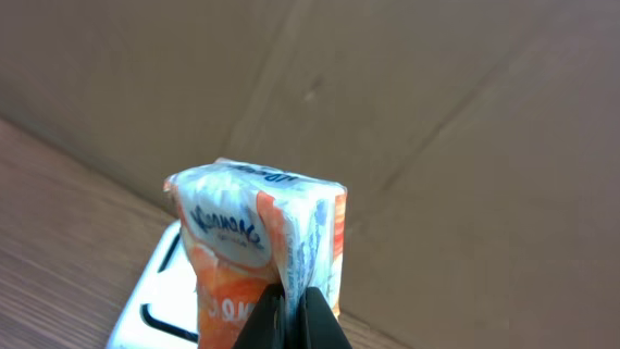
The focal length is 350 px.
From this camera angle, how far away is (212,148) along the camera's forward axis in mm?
347

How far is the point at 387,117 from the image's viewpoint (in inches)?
10.90

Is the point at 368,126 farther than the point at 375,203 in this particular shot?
No

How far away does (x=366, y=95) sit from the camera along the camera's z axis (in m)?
0.272

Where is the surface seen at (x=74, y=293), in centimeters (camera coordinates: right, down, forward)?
(-21.2, 10.7, 30.7)

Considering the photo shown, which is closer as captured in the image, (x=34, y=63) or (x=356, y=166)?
(x=356, y=166)

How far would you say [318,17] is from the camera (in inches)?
9.89

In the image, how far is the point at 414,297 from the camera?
37.7cm

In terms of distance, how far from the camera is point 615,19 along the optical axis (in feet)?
0.674

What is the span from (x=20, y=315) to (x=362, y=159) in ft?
1.026

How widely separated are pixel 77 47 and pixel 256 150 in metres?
0.202

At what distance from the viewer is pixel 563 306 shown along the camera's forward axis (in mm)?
326

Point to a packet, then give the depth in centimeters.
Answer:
(246,242), 9.4 centimeters

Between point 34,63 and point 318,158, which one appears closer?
point 318,158

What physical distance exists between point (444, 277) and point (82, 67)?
41.7 cm

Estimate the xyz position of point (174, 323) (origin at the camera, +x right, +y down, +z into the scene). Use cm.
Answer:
(-10.4, 11.5, 26.6)

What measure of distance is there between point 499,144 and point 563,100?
0.153 ft

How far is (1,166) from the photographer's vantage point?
0.353 m
